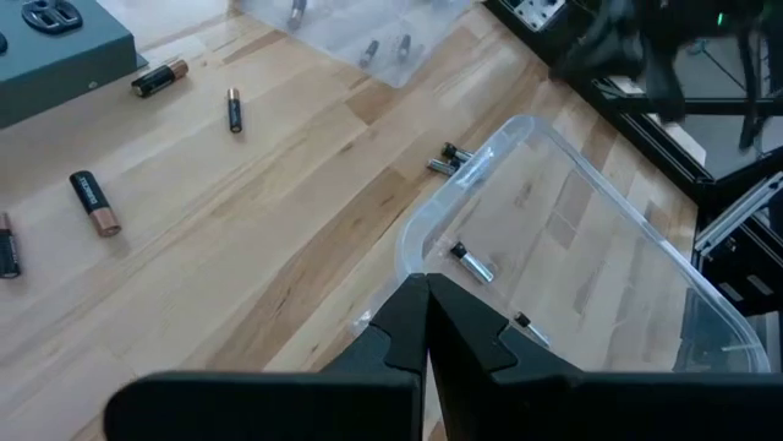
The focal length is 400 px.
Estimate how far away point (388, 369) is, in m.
0.06
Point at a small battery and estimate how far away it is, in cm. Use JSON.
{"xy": [9, 255], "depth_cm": 24.6}
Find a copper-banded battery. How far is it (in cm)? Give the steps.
Position in the image: (88, 190)
Endpoints: (78, 171), (112, 235)
Apparent size = √((112 - 78)² + (235 - 171)²) = 72 px
Physical size ≈ 5.1 cm
Depth = focal length · physical size / apparent size = 400 · 5.1 / 72 = 28.3 cm
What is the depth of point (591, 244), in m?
0.50
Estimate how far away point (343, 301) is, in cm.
33.2
